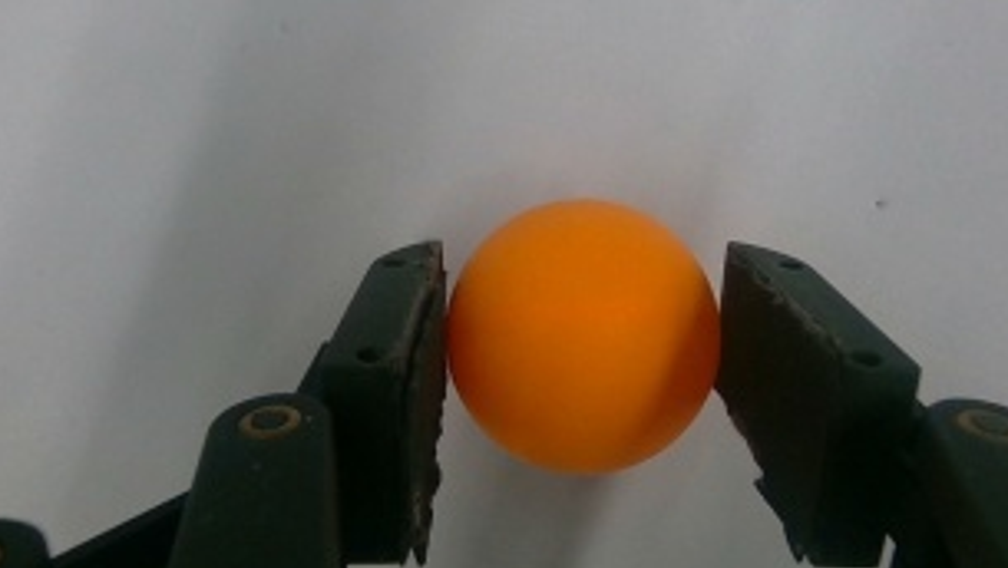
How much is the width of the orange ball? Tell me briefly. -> Around 33mm, I'd say.
